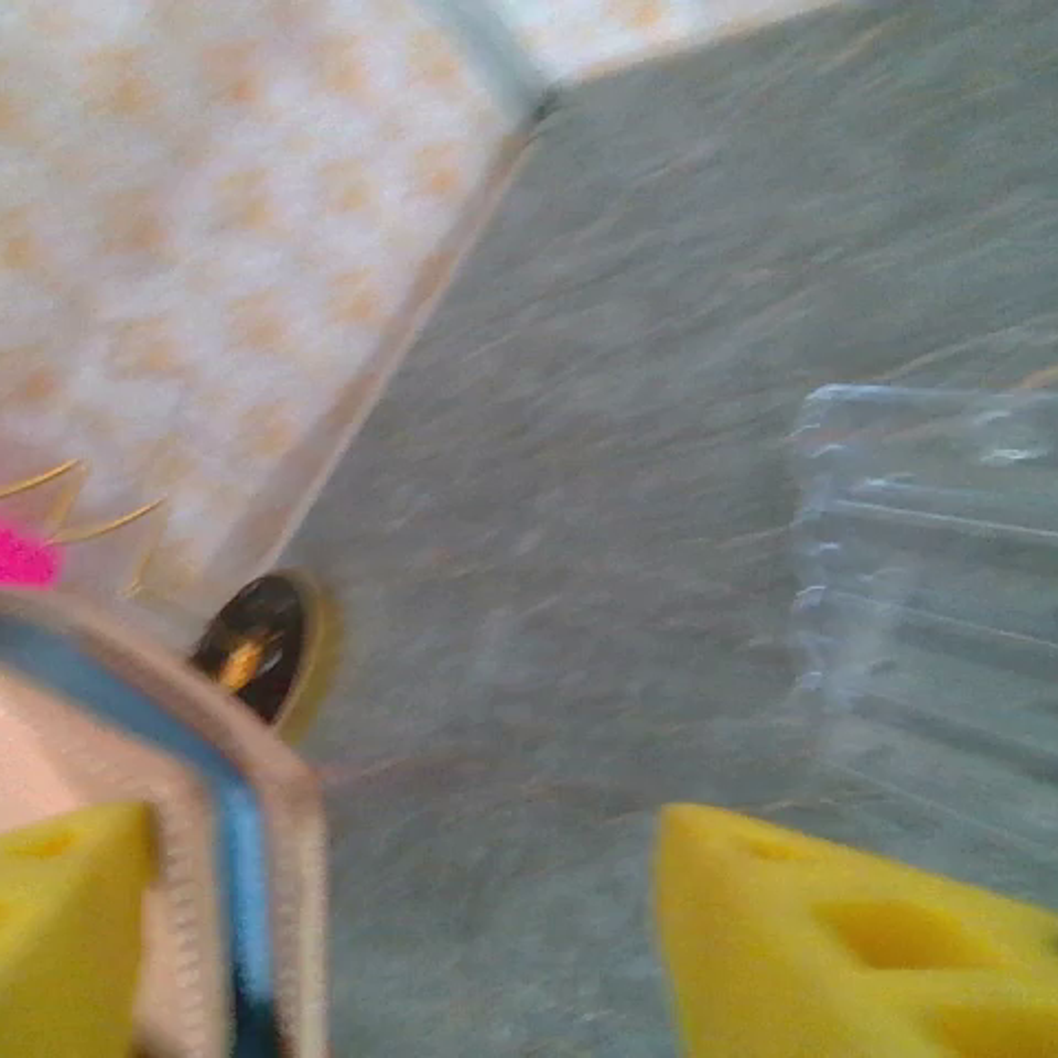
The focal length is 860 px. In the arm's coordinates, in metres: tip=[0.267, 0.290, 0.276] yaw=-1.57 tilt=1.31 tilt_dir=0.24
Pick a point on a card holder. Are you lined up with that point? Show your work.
Card holder: pixel (111, 728)
Spot straight below the gripper: right of the image
Error right in the image ≈ -0.026 m
Error up in the image ≈ 0.013 m
Image right, in the arm's axes = (cos(yaw), sin(yaw)) = (cos(-1.57), sin(-1.57)) = (0.001, -1.000)
Image up, in the arm's axes = (-sin(yaw), cos(yaw)) = (1.000, 0.001)
Move = error right × image right + error up × image up = -0.026 × (0.001, -1.000) + 0.013 × (1.000, 0.001) = (0.013, 0.026) m
New position = tip + move = (0.267, 0.290) + (0.013, 0.026) = (0.280, 0.316) m
Length of the move = √(0.013² + 0.026²) = 0.029 m
Lined up (within 0.02 m)? 0.029 ≥ 0.02, so no
